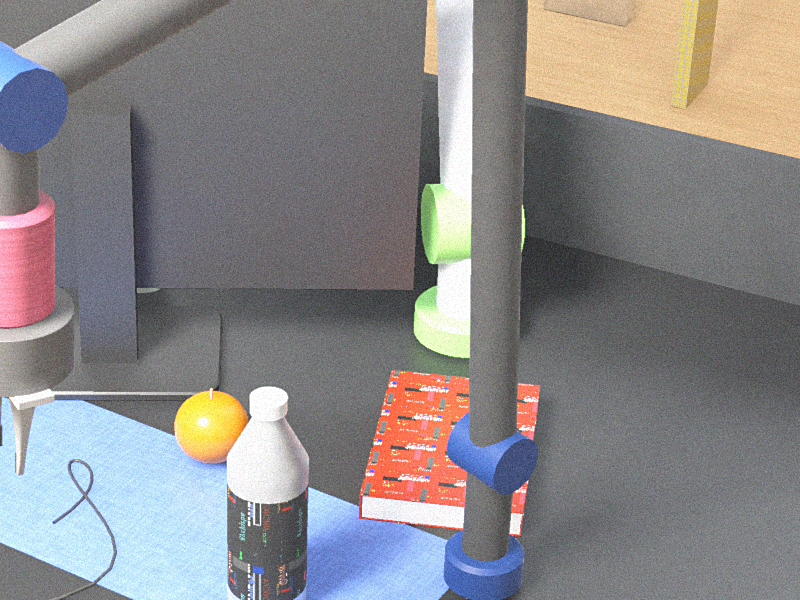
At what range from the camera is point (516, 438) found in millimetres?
1622

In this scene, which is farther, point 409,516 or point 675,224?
point 675,224

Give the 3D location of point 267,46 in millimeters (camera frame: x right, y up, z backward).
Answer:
(-123, 235, -1845)

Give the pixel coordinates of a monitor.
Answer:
[229, 176]

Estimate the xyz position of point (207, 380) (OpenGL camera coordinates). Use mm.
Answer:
(-189, -79, -1956)

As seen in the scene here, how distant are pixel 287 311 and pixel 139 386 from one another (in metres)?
0.219

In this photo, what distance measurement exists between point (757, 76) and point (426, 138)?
2.669m

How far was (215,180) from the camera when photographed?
6.270ft

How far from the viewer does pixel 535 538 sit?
5.811 feet

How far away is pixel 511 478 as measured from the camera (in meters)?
1.634

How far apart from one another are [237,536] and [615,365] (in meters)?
0.551

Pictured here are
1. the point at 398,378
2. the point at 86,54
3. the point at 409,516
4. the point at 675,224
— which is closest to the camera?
the point at 86,54

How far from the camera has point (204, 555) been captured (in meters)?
1.730

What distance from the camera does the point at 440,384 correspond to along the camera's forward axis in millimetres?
1937

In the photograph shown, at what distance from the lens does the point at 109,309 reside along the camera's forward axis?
1.945 metres

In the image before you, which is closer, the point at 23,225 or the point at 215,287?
the point at 23,225

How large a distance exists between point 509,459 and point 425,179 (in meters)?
0.728

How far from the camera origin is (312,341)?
2.047m
